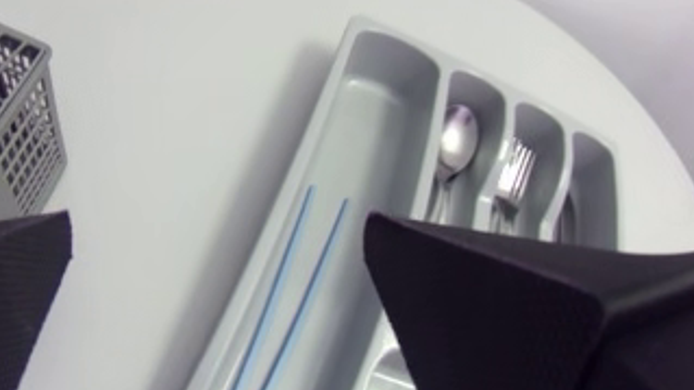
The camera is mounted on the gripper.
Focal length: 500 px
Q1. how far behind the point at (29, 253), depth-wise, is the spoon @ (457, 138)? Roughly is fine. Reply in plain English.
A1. Depth-wise, the spoon @ (457, 138) exceeds the point at (29, 253) by 13 inches.

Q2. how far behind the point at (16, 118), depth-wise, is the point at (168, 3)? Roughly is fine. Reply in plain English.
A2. Depth-wise, the point at (168, 3) exceeds the point at (16, 118) by 8 inches.

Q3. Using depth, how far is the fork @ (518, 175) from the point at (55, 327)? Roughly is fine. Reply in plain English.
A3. A straight line from the fork @ (518, 175) to the point at (55, 327) would be 15 inches long.

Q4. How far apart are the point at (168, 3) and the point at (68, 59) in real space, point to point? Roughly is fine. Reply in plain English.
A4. The distance from the point at (168, 3) to the point at (68, 59) is 4 inches.

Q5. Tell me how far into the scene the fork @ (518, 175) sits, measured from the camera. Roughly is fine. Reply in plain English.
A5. Judging by eye, the fork @ (518, 175) is 17 inches from the camera.

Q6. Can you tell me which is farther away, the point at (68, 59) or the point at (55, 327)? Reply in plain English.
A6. Of the point at (68, 59) and the point at (55, 327), the one with the larger depth is the point at (68, 59).

